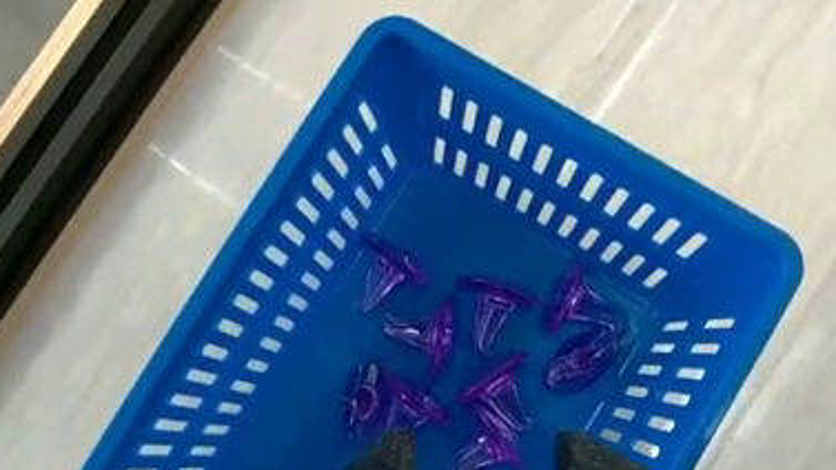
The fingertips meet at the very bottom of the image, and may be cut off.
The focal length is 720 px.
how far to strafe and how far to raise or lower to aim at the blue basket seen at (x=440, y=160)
The planar move that aligns the end effector with the blue basket seen at (x=440, y=160) is 0.006 metres left and 0.032 metres up.

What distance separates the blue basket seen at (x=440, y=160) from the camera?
From where the picture was taken, the blue basket seen at (x=440, y=160) is about 0.208 metres away.

